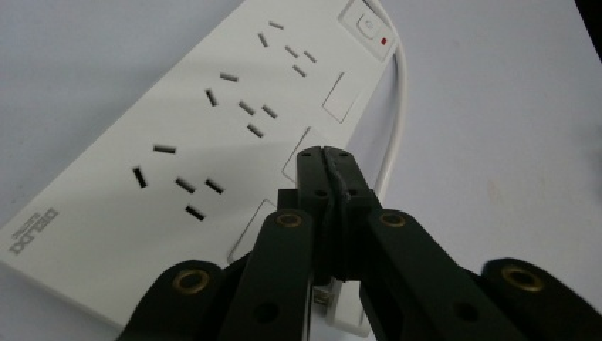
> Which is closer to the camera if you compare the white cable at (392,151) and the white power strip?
The white power strip
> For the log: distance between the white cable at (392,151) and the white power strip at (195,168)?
11.1 centimetres
